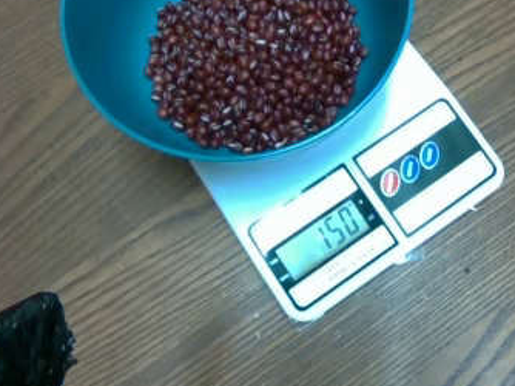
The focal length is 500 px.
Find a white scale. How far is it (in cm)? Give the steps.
Position in the image: (333, 206)
Edge pixels: (244, 247), (460, 106)
Apparent span = √((460 − 244)² + (247 − 106)²) = 258 px
Real span ≈ 15.3 cm
Depth = focal length × real span ÷ apparent span = 500 × 15.3 ÷ 258 = 29.7 cm
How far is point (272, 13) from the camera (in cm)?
28.0
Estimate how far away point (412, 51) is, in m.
0.314
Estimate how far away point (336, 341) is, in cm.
28.6
